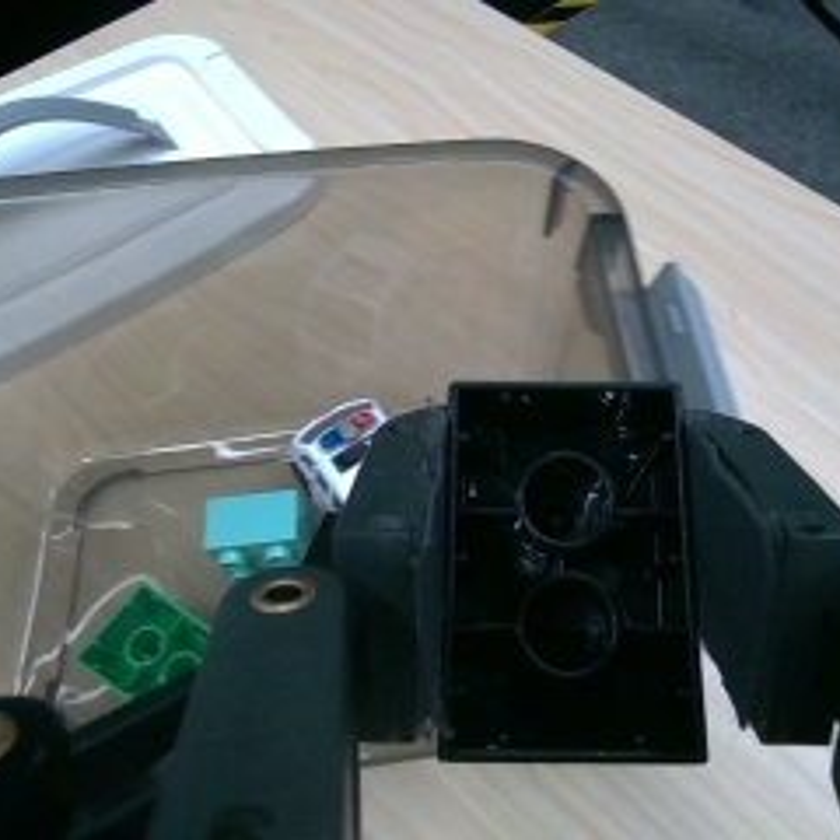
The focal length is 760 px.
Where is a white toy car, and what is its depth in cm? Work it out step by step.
Pixel: (334, 442)
Edges: (309, 490), (354, 399)
Apparent span = sqrt((354 - 309)^2 + (490 - 399)^2) = 102 px
Real span: about 3.8 cm
Depth = focal length * real span / apparent span = 760 * 3.8 / 102 = 28.3 cm
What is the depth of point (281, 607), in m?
0.07
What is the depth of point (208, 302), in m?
0.26
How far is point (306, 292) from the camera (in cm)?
26.7
